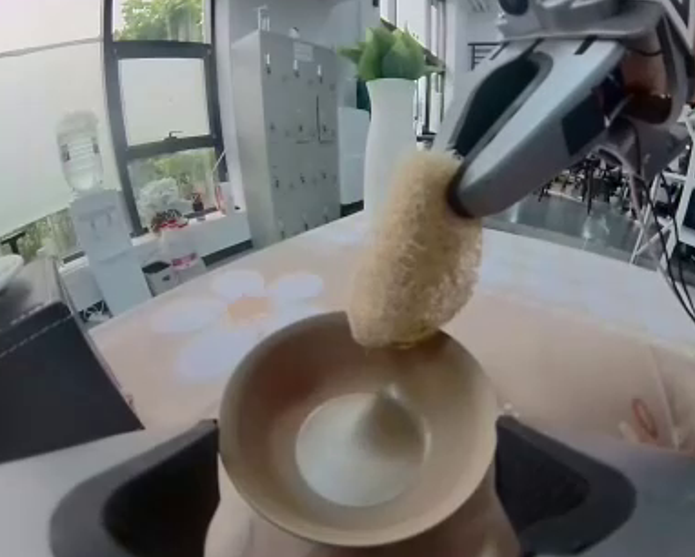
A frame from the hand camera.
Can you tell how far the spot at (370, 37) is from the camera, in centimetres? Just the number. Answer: 30.8
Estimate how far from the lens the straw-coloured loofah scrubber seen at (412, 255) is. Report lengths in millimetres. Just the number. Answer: 113
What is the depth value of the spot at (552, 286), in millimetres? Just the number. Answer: 277
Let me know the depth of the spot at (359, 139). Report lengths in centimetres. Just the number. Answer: 283.1
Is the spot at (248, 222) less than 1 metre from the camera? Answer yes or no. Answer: No
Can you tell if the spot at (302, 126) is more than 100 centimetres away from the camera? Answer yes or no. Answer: Yes
